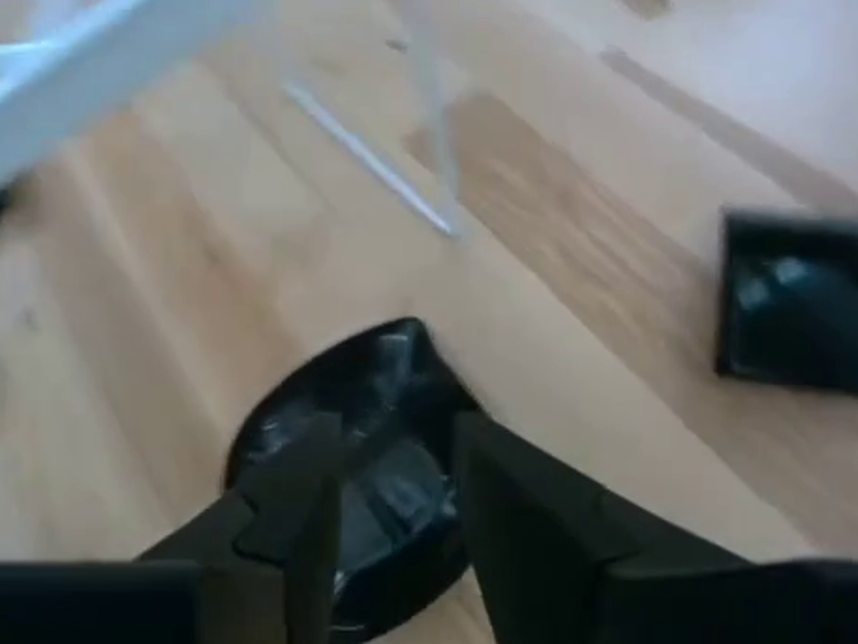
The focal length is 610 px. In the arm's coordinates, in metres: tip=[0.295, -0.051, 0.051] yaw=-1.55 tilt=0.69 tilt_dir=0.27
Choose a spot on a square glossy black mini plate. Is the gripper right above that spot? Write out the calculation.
Square glossy black mini plate: at (827, 310)
Going straight down, the gripper lands at: (440, 488)
Gap right in the picture ≈ 0.128 m
Gap up in the picture ≈ 0.053 m
Picture right, in the arm's axes = (cos(yaw), sin(yaw)) = (cos(-1.55), sin(-1.55)) = (0.021, -1.000)
Picture up, in the arm's axes = (-sin(yaw), cos(yaw)) = (1.000, 0.021)
Move = gap right × picture right + gap up × picture up = 0.128 × (0.021, -1.000) + 0.053 × (1.000, 0.021) = (0.056, -0.127) m
Goal = tip + move = (0.295, -0.051) + (0.056, -0.127) = (0.351, -0.178) m
Distance to move = √(0.056² + (-0.127)²) = 0.139 m
Lined up (within 0.02 m)? 0.139 ≥ 0.02, so no
